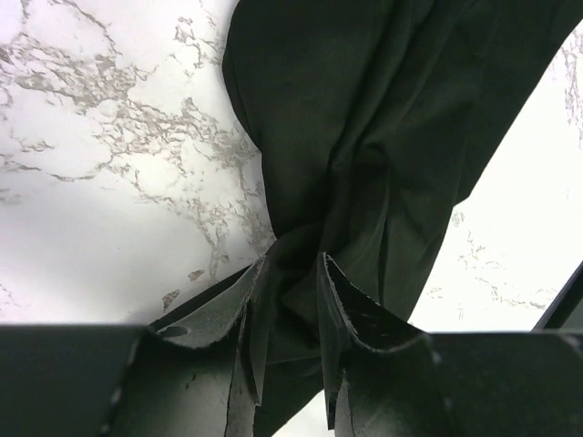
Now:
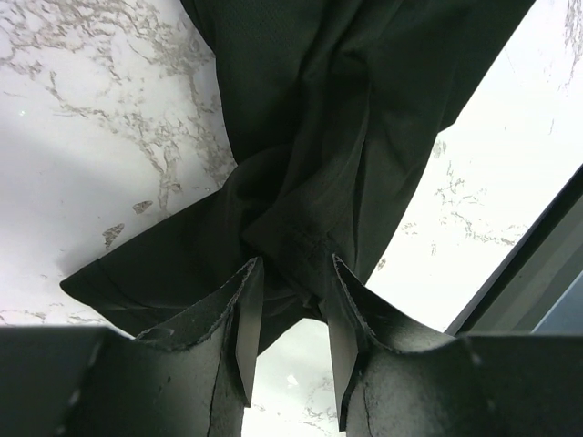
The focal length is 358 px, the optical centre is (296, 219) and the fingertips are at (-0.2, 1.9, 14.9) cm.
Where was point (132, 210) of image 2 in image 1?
[187, 278]
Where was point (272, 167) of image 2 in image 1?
[307, 241]
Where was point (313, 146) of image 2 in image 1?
[341, 223]
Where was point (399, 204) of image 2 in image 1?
[422, 271]
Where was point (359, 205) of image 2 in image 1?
[383, 273]
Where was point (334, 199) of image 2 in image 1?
[362, 268]
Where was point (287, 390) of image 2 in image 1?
out of view
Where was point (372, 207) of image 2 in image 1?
[395, 274]
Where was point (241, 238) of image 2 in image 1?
[280, 303]
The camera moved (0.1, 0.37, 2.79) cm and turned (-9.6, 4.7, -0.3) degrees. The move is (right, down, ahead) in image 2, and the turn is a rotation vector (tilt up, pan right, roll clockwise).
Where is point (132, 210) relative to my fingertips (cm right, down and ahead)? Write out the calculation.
Same point in image 1: (187, 278)
Lens distortion: small
Corrected for the turn = (187, 278) rotated by (9.6, -4.7, 0.3) degrees = (156, 218)
Parallax in x = 156 − 132 = 24 px
Pixels from centre = 156 − 296 = -140 px
Depth = (focal length × move right − pixels from centre × move ahead) / parallax = (358 × 0.1 − (-140) × 2.79) / 24 = (35.8 − (-390.6)) / 24 = 426.4 / 24 = 17.8 cm
Right of the camera = (x − centre x) × depth / focal length = (132 − 296) × 17.8 / 358 = -8.2 cm
Down from the camera = (y − centre y) × depth / focal length = (210 − 219) × 17.8 / 358 = -0.4 cm
From the fingertips = (right, down, depth) − fingertips = (-8.2, -0.4, 17.8) − (-0.2, 1.9, 14.9) = (-8.0, -2.3, 2.9) cm
Between the fingers? no
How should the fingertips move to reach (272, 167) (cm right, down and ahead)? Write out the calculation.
Same point in image 1: (307, 241)
Lens distortion: small
Corrected for the turn = (307, 241) rotated by (9.6, -4.7, 0.3) degrees = (278, 181)
Parallax in y = 181 − 167 = 14 px
Pixels from centre = 181 − 219 = -38 px
Depth = (focal length × move down − pixels from centre × move ahead) / parallax = (358 × 0.37 − (-38) × 2.79) / 14 = (132.46 − (-106.02)) / 14 = 238.48 / 14 = 17.0 cm
Right of the camera = (x − centre x) × depth / focal length = (272 − 296) × 17.0 / 358 = -1.1 cm
Down from the camera = (y − centre y) × depth / focal length = (167 − 219) × 17.0 / 358 = -2.5 cm
From the fingertips = (right, down, depth) − fingertips = (-1.1, -2.5, 17.0) − (-0.2, 1.9, 14.9) = (-0.9, -4.4, 2.1) cm
Between the fingers? no
